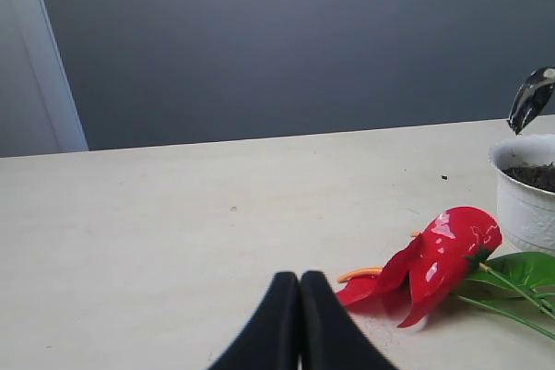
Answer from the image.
The axial distance from the jaws to the dark soil at (553,178) is 32.9 centimetres.
The side offset from the fingertips to the dark soil at (553,178) works out to 25.7 centimetres to the right.
Taken left-right from the claw, the pot at (544,206) is located 21.8 centimetres to the right.
